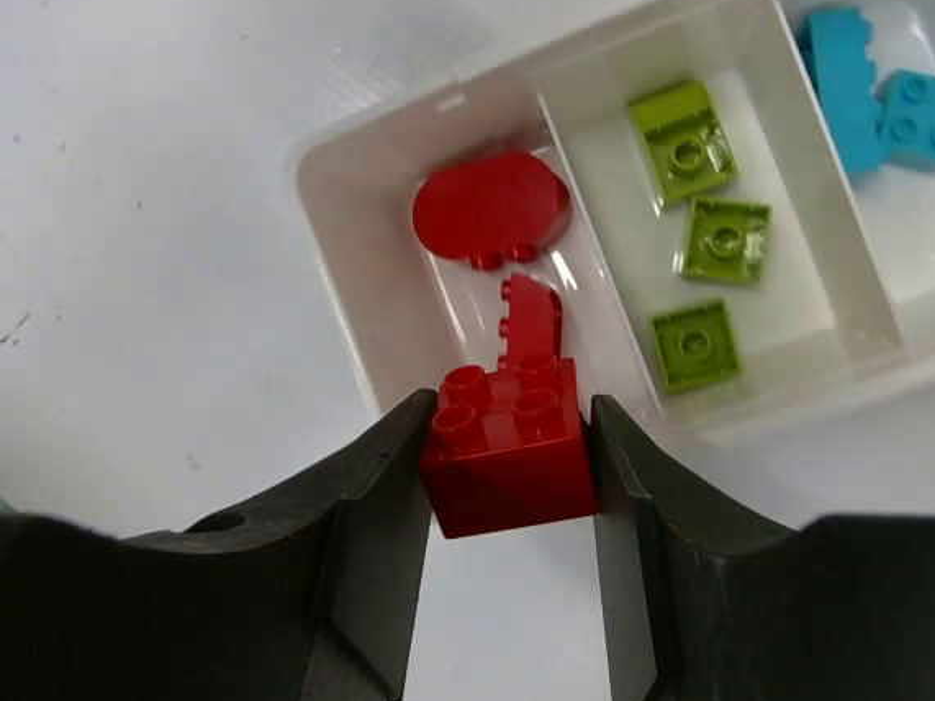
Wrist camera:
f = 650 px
After swapping the positions of the red lego at (503, 464) and the lime green brick at (678, 125) in an editor, which side of the lime green brick at (678, 125) is the red lego at (503, 464) on, right or left? Return JSON. Answer: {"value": "right"}
Sweeping your eyes left to right across the picture, which one do you see second, the lime green brick at (678, 125) or the red lego at (503, 464)? Return JSON. Answer: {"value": "the lime green brick"}
Sorting objects by depth in ascending order, with depth measured from the camera, which comes last, the red lego at (503, 464) or the lime green brick at (678, 125)? Return JSON. Answer: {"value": "the lime green brick"}
